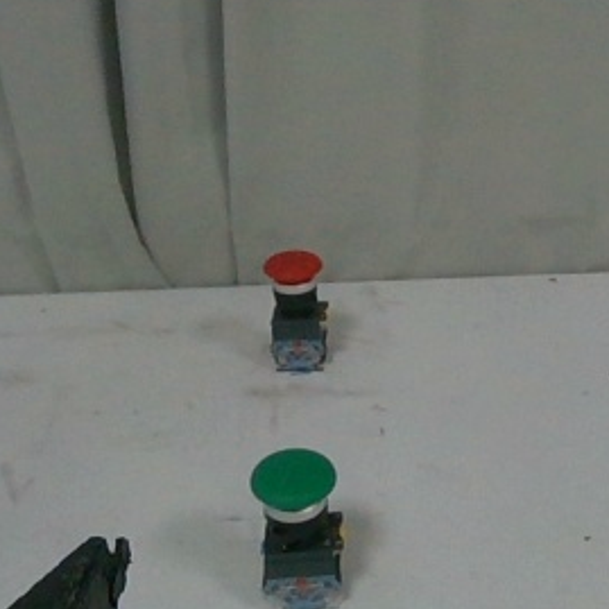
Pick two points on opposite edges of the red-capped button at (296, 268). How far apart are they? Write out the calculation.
True span ≈ 3.6 cm
Edges: (263, 268), (320, 268)
Span in the image = 320 - 263 = 57 px
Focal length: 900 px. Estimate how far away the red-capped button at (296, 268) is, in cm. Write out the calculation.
Distance = focal length * true span / span in the image = 900 * 3.6 / 57 = 56.8 cm
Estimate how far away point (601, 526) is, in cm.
47.7
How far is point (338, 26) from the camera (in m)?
0.584
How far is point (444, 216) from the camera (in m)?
0.676
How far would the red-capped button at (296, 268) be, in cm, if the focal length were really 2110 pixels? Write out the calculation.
Distance = focal length * true span / span in the image = 2110 * 3.6 / 57 = 133.3 cm
